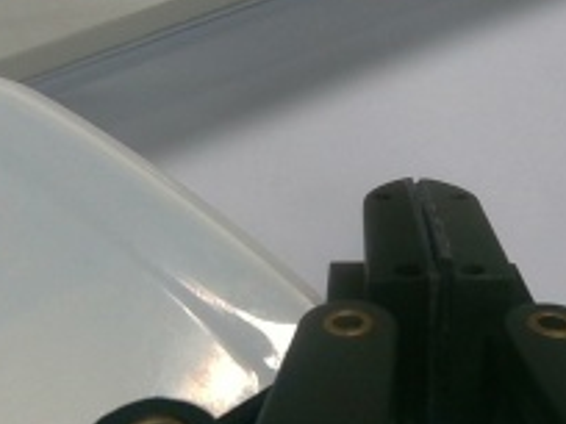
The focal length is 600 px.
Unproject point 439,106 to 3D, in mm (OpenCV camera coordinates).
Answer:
(51, -34, 191)

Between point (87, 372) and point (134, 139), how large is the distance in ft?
0.251

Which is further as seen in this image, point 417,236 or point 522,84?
point 522,84

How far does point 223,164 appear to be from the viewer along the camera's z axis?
0.598ft

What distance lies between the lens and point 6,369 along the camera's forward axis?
133mm

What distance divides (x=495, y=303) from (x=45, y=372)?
97mm

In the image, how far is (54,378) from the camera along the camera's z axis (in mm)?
133

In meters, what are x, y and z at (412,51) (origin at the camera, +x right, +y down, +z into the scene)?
(0.044, -0.054, 0.202)

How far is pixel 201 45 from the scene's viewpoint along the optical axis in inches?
8.04

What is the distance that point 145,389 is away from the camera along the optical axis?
134mm

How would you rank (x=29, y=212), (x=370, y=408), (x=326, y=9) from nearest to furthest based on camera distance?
(x=370, y=408) → (x=29, y=212) → (x=326, y=9)

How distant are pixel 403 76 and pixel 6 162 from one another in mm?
118

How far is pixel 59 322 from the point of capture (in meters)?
0.141

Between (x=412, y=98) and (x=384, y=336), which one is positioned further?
(x=412, y=98)

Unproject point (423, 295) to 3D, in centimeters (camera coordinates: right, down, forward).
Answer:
(2.0, 1.2, 8.3)

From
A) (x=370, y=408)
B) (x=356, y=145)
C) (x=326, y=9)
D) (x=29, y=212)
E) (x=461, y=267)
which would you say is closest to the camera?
(x=370, y=408)

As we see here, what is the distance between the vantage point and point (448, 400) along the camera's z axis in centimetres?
8.0

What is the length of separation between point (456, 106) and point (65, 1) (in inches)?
4.88

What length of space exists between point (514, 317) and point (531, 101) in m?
0.138

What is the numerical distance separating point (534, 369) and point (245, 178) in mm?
125

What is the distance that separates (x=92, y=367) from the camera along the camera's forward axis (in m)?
0.136

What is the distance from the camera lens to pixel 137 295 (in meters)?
0.146

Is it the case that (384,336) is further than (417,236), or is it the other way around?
(417,236)
